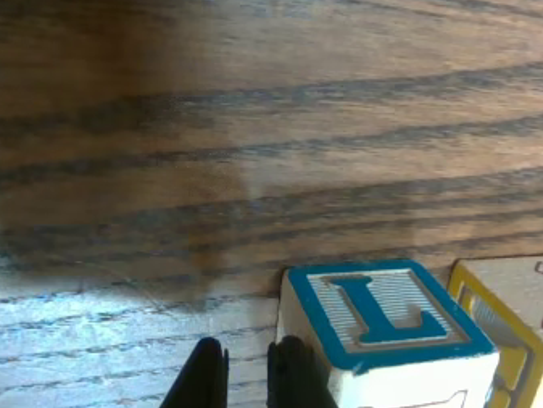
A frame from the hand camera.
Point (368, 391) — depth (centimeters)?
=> It's 8.6cm away.
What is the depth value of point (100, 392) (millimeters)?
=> Depth: 110mm.
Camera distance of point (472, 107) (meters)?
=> It's roughly 0.103m from the lens.
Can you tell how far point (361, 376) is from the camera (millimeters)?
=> Estimated at 85mm.
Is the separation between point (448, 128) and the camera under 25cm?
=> yes
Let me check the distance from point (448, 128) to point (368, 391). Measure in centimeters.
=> Close to 5.2cm.
